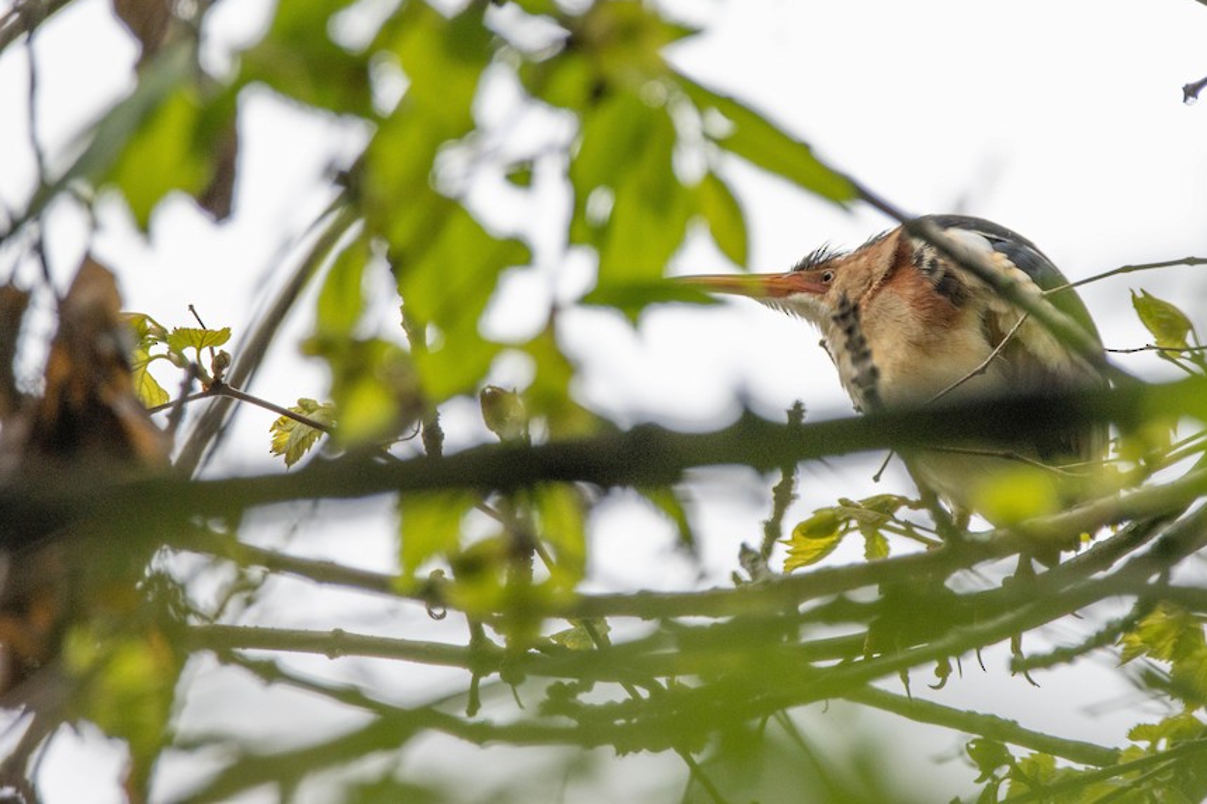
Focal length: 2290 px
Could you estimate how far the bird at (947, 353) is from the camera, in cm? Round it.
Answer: 67 cm
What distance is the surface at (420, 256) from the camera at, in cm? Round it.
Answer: 35 cm
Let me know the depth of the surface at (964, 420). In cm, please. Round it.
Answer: 34 cm
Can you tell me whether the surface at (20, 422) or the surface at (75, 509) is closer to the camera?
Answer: the surface at (75, 509)
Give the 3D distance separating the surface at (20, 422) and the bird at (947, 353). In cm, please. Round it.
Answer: 32 cm
